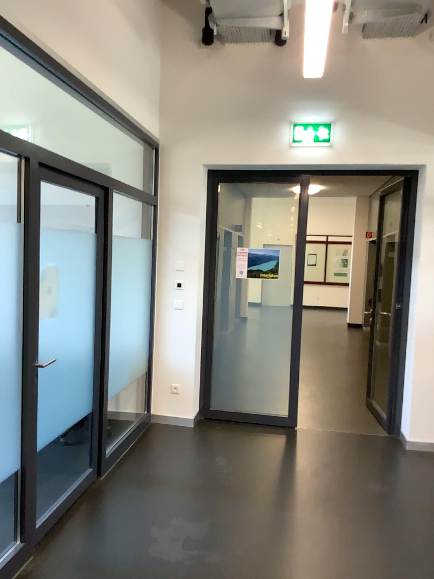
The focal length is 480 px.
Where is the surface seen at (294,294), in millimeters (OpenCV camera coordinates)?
(731, 102, 4504)

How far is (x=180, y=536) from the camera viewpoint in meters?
2.73

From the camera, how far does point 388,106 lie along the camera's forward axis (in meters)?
4.03

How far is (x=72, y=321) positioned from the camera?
3133 millimetres

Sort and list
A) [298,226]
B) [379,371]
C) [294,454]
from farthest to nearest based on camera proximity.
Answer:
[379,371], [298,226], [294,454]

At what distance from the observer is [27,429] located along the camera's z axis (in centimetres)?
238

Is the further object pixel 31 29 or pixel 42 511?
pixel 42 511

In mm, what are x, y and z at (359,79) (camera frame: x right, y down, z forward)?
(1216, -1731, 4066)

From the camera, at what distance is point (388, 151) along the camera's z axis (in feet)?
13.3

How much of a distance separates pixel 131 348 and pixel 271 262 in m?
1.55

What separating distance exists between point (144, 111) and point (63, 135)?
0.80 metres

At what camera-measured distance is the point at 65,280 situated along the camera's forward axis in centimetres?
288

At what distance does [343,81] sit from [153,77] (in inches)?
65.9

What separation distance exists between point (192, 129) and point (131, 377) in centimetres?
235

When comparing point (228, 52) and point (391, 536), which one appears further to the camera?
point (228, 52)

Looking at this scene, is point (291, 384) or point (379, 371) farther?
point (379, 371)

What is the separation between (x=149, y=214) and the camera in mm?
4504

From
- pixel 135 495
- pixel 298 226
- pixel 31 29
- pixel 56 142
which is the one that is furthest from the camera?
pixel 298 226

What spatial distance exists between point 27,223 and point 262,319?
282cm

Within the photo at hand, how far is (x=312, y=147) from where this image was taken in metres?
4.15

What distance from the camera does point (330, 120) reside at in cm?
412

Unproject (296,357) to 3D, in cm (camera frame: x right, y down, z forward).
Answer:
(76, 71, 457)

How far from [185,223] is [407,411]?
2588 millimetres
